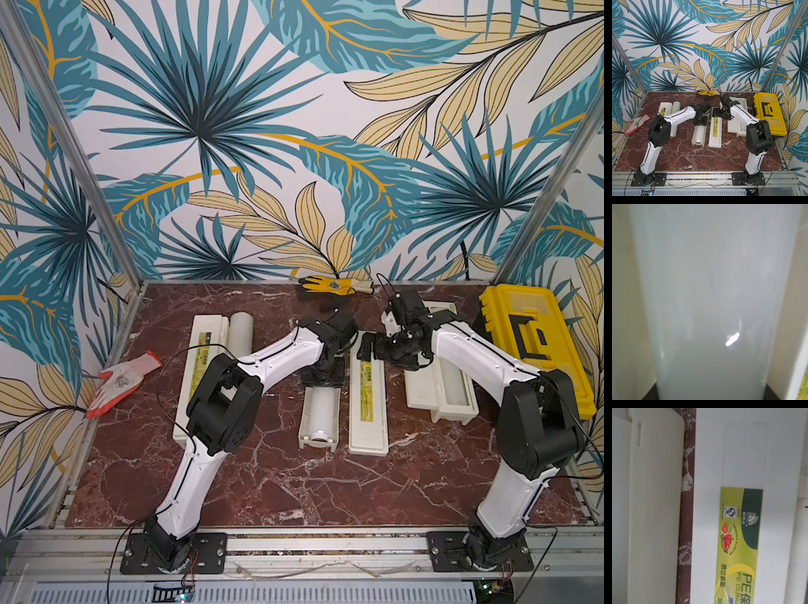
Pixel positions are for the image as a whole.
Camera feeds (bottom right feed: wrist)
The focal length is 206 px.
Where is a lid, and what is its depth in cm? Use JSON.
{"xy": [782, 483], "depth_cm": 13.5}
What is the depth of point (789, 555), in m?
0.14
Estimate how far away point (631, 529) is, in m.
0.14
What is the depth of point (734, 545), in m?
0.15
